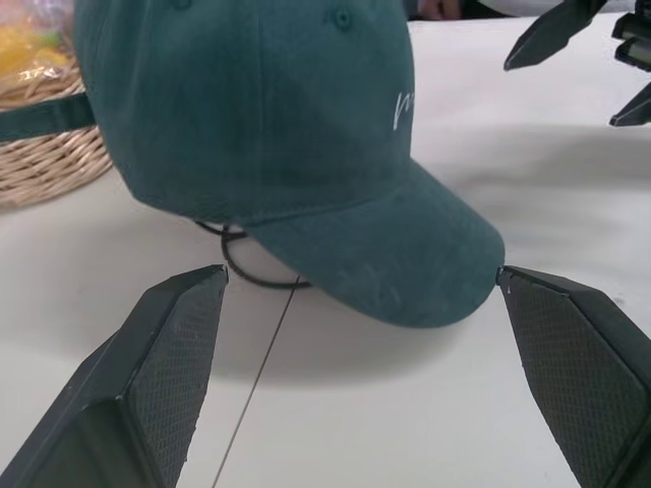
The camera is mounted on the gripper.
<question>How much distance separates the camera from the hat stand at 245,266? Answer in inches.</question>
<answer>10.6 inches</answer>
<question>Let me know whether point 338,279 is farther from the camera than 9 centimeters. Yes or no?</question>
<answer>yes</answer>
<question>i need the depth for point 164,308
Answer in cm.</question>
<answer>7.1 centimeters</answer>
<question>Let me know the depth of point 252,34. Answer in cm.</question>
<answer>13.8 centimeters</answer>
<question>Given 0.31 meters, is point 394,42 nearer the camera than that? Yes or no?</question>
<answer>yes</answer>
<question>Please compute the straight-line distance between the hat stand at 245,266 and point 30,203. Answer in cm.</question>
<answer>25.2 centimeters</answer>
